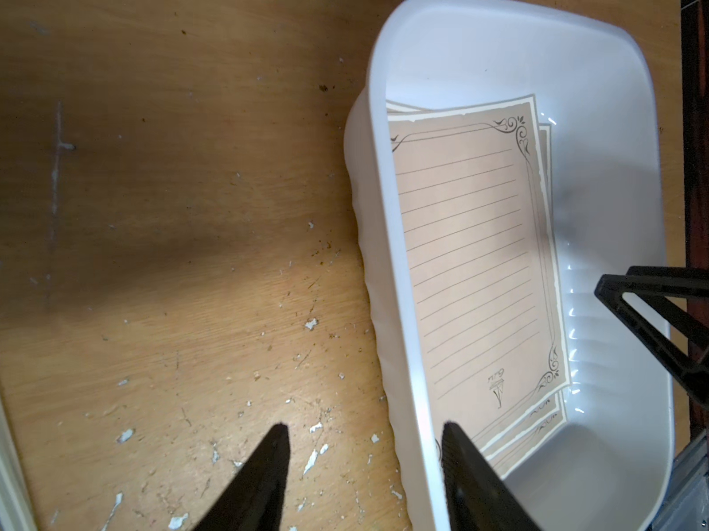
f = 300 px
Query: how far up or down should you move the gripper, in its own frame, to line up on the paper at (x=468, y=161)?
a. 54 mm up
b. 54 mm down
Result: a.
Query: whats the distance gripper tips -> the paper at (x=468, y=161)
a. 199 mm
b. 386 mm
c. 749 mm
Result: a.
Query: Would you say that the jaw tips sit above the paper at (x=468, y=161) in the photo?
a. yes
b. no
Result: b.
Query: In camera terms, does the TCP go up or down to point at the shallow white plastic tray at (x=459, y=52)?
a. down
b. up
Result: b.
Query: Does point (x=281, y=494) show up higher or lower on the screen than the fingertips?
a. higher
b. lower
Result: b.
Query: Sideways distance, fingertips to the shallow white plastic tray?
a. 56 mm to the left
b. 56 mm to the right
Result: b.
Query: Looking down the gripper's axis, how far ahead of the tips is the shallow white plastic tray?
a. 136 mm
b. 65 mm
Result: a.
